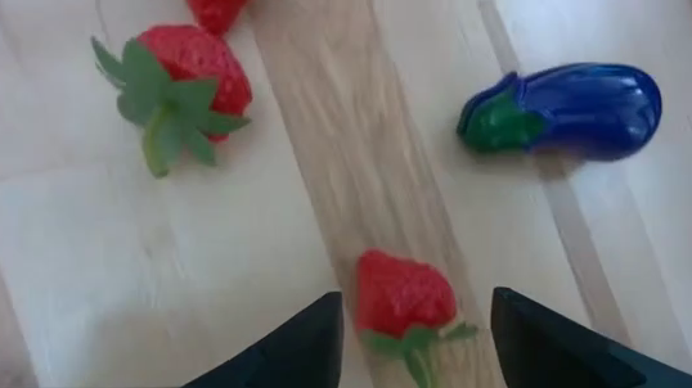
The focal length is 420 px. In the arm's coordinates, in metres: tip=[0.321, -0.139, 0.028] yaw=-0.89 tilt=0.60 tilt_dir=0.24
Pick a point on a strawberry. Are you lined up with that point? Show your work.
Strawberry: at (405, 310)
Going straight down, the gripper lands at: (408, 308)
Offset right in the image ≈ -0.001 m
Offset up in the image ≈ -0.001 m
Image right, in the arm's axes = (cos(yaw), sin(yaw)) = (cos(-0.89), sin(-0.89)) = (0.629, -0.777)
Image up, in the arm's axes = (-sin(yaw), cos(yaw)) = (0.777, 0.629)
Move = offset right · image right + offset up · image up = -0.001 · (0.629, -0.777) + (-0.001) · (0.777, 0.629) = (-0.001, 0.000) m
Target = tip + move = (0.321, -0.139) + (-0.001, 0.000) = (0.320, -0.139) m
Length of the move = √((-0.001)² + 0.000²) = 0.001 m
Lined up (within 0.02 m)? 0.001 < 0.02, so yes
